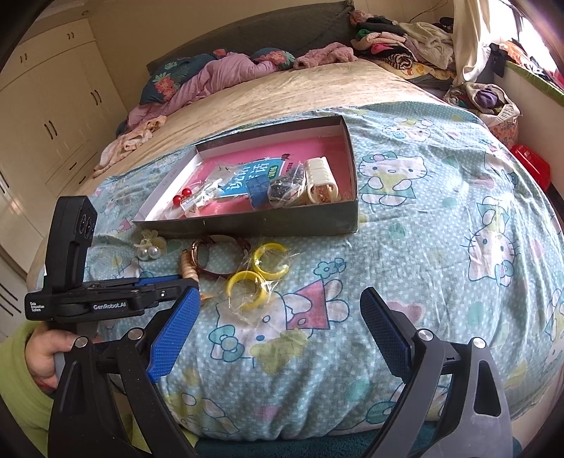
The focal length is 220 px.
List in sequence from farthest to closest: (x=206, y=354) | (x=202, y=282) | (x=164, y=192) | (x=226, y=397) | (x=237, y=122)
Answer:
1. (x=237, y=122)
2. (x=164, y=192)
3. (x=202, y=282)
4. (x=206, y=354)
5. (x=226, y=397)

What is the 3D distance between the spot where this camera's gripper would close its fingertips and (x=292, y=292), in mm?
63

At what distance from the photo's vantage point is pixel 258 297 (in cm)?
18.8

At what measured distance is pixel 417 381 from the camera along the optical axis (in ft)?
0.148

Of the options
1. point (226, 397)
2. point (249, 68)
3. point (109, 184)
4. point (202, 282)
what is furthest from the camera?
point (249, 68)

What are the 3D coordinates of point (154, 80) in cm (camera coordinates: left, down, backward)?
(87.6, -104.9, -103.8)

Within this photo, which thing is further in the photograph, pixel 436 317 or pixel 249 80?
pixel 249 80

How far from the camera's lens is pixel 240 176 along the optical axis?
0.319 meters

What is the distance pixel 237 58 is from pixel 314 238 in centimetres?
160.3

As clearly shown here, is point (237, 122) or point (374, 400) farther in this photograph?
point (237, 122)

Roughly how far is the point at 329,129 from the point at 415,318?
0.318 meters

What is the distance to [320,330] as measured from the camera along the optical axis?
15.3 cm

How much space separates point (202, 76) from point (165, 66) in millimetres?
346

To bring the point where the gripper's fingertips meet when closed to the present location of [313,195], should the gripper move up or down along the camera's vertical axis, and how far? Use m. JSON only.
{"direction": "up", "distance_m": 0.070}

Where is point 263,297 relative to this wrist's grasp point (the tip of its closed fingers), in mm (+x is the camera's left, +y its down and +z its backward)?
(16, 23, -59)

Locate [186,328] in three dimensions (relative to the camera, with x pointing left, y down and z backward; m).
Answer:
(0.047, 0.048, -0.092)

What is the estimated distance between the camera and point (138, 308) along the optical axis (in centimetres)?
12.6

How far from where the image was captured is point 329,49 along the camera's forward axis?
1084 mm

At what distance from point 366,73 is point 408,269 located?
0.964 metres

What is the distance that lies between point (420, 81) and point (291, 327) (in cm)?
171.0

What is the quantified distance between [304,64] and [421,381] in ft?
5.000

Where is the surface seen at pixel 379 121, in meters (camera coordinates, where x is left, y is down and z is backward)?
(-0.196, -0.218, -0.358)

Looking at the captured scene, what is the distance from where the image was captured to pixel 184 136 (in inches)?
24.52

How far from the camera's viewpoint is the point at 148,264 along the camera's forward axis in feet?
0.824

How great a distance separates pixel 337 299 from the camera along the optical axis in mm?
166

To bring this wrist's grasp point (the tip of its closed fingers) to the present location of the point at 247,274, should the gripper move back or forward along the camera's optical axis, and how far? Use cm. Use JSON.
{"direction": "forward", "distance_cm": 7.0}

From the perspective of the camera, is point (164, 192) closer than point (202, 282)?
No
